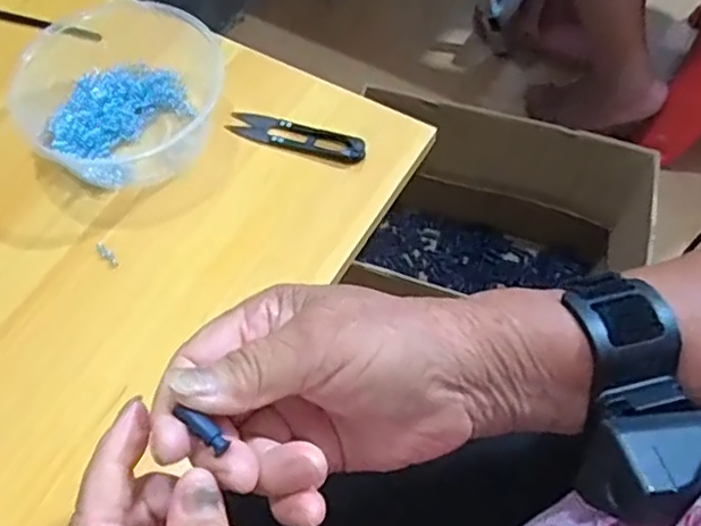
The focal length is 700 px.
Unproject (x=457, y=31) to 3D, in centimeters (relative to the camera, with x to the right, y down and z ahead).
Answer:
(19.0, -41.8, 129.2)

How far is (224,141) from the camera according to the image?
50.3 cm

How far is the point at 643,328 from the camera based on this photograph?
10.63 inches

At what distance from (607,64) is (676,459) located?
0.908 m

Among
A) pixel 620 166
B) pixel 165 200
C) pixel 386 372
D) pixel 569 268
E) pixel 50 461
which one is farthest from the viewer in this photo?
pixel 569 268

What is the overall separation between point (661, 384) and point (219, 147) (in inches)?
13.31

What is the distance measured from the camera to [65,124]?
482mm

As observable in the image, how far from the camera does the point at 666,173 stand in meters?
1.112

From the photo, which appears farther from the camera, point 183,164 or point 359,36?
point 359,36

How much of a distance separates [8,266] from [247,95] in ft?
0.684

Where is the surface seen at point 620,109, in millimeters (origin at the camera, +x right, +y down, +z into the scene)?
(399, -227, 1079)

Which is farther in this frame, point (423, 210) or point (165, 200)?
point (423, 210)

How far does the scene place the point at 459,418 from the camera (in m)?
0.270

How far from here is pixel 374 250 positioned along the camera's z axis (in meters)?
1.040

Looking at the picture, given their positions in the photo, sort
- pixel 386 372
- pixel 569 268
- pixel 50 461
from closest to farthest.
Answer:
1. pixel 386 372
2. pixel 50 461
3. pixel 569 268

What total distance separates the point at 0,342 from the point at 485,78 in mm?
984

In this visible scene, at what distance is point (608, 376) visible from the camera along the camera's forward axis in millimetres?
270

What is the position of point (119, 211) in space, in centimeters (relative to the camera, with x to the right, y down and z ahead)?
(-15.9, -3.5, 47.2)

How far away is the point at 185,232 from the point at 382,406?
0.262m

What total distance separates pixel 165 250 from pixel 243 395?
247mm

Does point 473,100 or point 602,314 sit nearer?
point 602,314

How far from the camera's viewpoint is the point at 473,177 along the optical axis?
3.099 ft

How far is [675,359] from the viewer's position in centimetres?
27.6
